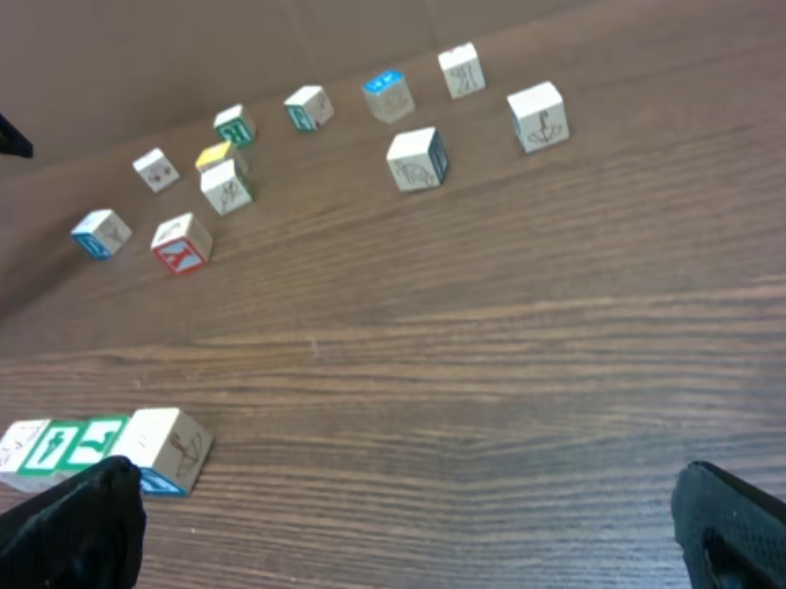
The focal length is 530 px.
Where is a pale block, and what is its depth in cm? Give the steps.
Location: (166, 442)
Edge pixels: (125, 430), (199, 472)
Size in pixels = sqrt((199 - 125)**2 + (472 - 430)**2) = 85 px
Actual size ~ 4.0 cm
Depth = focal length * actual size / size in pixels = 530 * 4.0 / 85 = 24.9 cm
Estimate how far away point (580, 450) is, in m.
0.203
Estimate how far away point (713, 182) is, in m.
0.275
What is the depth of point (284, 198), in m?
0.434
